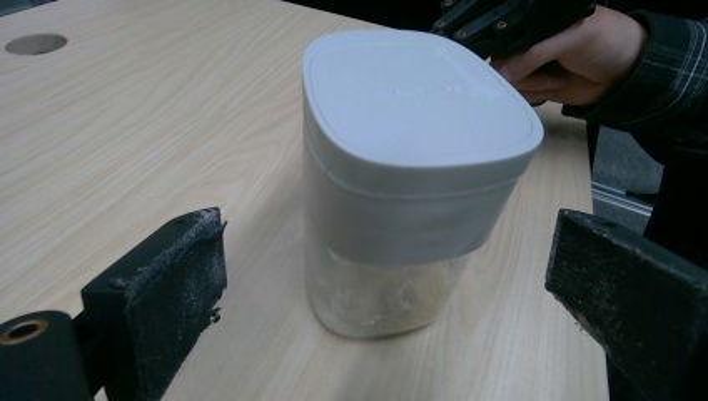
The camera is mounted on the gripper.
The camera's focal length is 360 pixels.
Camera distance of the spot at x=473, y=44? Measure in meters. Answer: about 0.215 m
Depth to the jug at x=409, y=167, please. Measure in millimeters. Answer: about 97 mm
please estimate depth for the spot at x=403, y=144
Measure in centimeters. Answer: about 10.2 cm
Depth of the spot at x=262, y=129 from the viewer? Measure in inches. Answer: about 11.4 in
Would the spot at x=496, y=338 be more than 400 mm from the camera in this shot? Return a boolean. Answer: false
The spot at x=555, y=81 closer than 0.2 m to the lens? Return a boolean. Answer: false
